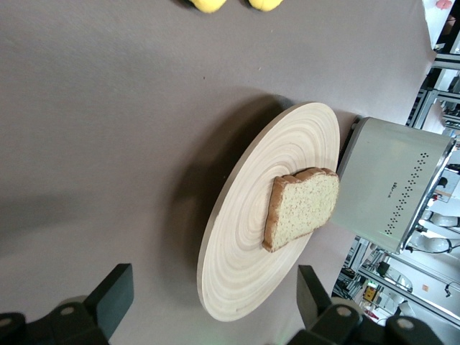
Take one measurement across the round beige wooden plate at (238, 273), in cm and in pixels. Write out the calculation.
True span ≈ 27.1 cm
Edge pixels: (214, 317), (321, 103)
Span in pixels = √((321 - 214)² + (317 - 103)²) = 239 px
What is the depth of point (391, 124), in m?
0.55
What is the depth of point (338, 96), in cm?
47.0
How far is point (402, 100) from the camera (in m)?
0.89
